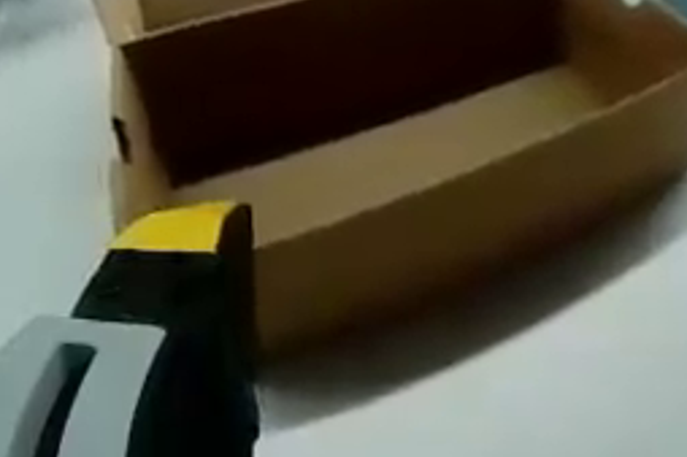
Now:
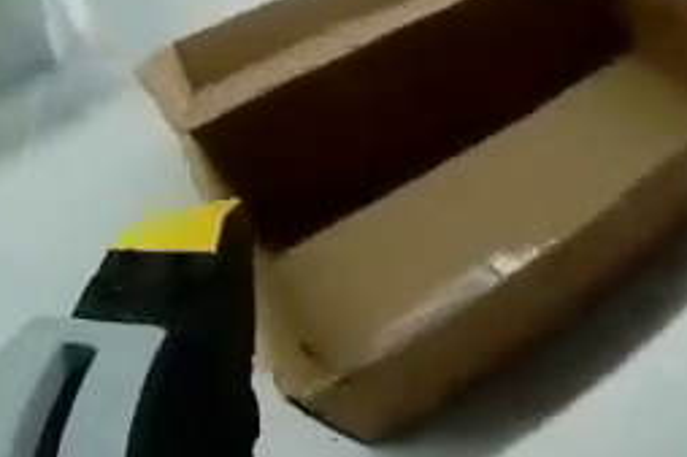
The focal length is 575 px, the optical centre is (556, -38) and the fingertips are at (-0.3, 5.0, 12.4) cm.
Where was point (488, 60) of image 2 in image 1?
[417, 41]
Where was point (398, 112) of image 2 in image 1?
[322, 71]
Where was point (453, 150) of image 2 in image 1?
[375, 121]
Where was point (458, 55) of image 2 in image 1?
[387, 28]
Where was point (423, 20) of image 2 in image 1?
out of view
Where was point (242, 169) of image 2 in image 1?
[164, 91]
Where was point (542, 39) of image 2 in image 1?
[475, 32]
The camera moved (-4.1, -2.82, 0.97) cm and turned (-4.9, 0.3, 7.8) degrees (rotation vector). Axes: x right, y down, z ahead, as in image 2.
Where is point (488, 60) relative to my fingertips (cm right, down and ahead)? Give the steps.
In image 1: (417, 41)
Lens distortion: small
With the camera's turn undone = (417, 41) rotated by (4.9, -0.3, -7.8) degrees = (424, 10)
Disparity in x = 424 - 488 = -64 px
Pixels from centre = 424 - 556 = -132 px
Depth = (focal length * move right - pixels from centre * move ahead) / disparity = (575 * (-4.1) - (-132) * 0.97) / (-64) = (-2357.5 - (-128.04)) / (-64) = -2229.46 / (-64) = 34.8 cm
Right of the camera = (x - centre x) * depth / focal length = (488 - 556) * 34.8 / 575 = -4.1 cm
Down from the camera = (y - centre y) * depth / focal length = (60 - (-38)) * 34.8 / 575 = 5.9 cm
Offset = (right, down, depth) - fingertips = (-4.1, 5.9, 34.8) - (-0.3, 5.0, 12.4) = (-3.8, 0.9, 22.4) cm
If I closed now, would that point be between the fingertips? no
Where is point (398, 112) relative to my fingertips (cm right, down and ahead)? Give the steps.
In image 1: (322, 71)
Lens distortion: too large to triangulate
Depth by eye ~ 31.1 cm
Right of the camera ~ -9.0 cm
Down from the camera ~ 8.5 cm
Offset = (right, down, depth) - fingertips = (-9.0, 8.5, 31.1) - (-0.3, 5.0, 12.4) = (-8.7, 3.5, 18.7) cm
If I closed now, would that point be between the fingertips? no
